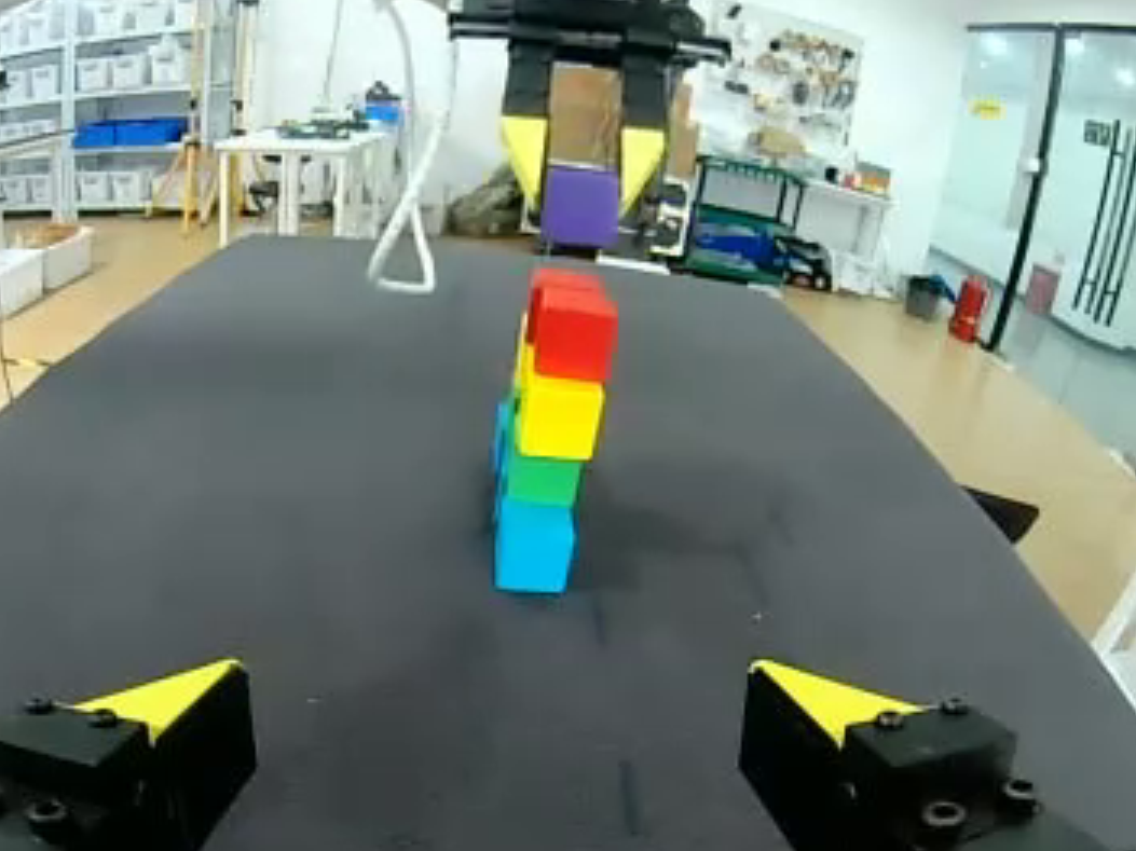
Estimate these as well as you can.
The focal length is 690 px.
From the viewpoint of this photo, the green cube at pixel (535, 480) is 28.8 centimeters away.
Going straight from the green cube at pixel (535, 480) to the yellow cube at pixel (555, 409) covers 3.3 centimeters.
The yellow cube at pixel (555, 409) has a width of 3.3 centimeters.
